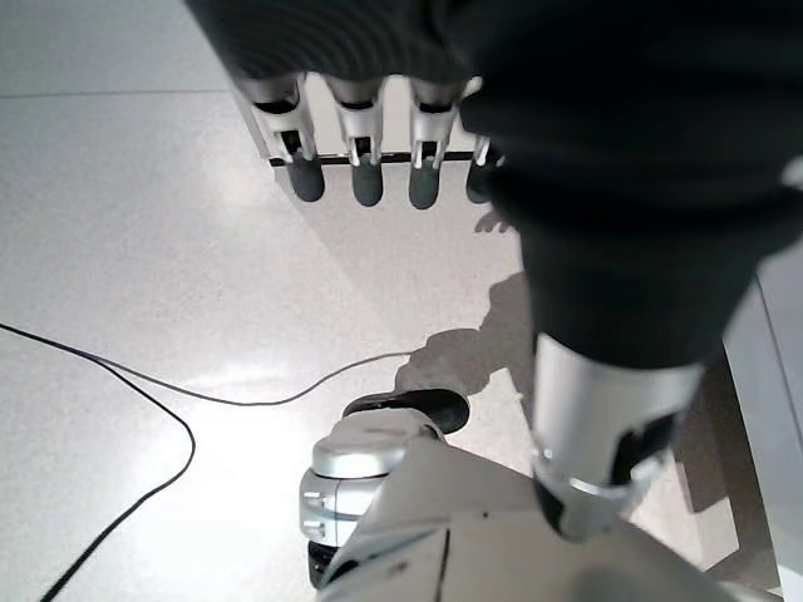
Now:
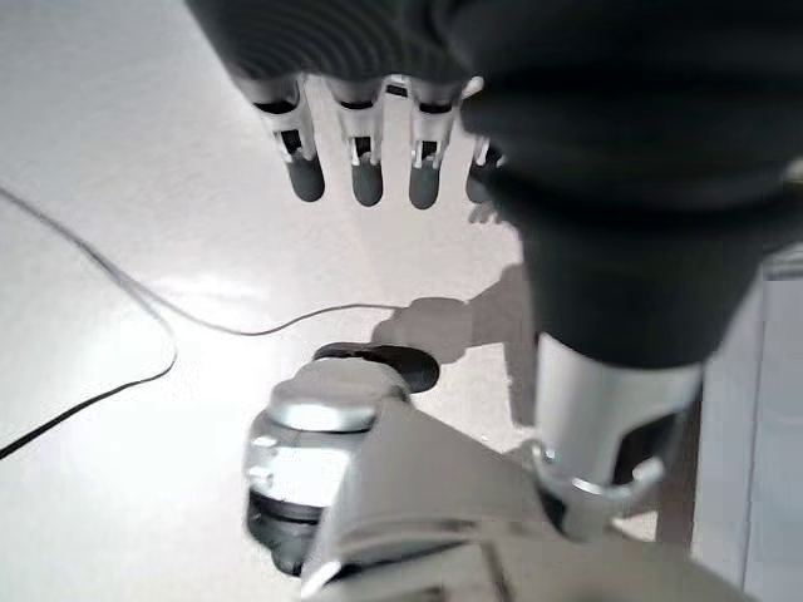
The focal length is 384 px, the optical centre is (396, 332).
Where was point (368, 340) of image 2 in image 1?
[391, 389]
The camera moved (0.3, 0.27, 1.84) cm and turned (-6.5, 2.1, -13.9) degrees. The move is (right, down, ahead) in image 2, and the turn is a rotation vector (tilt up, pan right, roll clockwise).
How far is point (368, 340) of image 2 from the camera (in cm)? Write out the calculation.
Same point in image 1: (391, 389)
Lens distortion: small
Corrected for the turn = (391, 389) rotated by (6.5, -2.1, 13.9) degrees = (369, 341)
Parallax in x = 369 − 368 = 1 px, too small to triangulate
Depth by eye ≈ 70.3 cm
